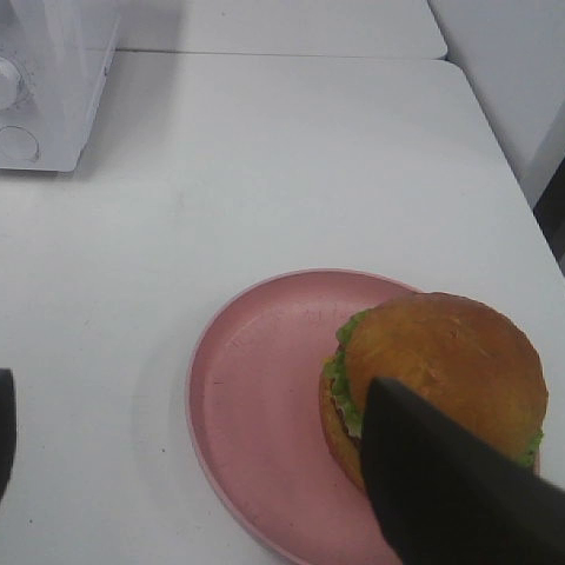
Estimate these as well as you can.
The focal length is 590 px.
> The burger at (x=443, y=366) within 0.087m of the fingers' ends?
no
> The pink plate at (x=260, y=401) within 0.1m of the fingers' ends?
no
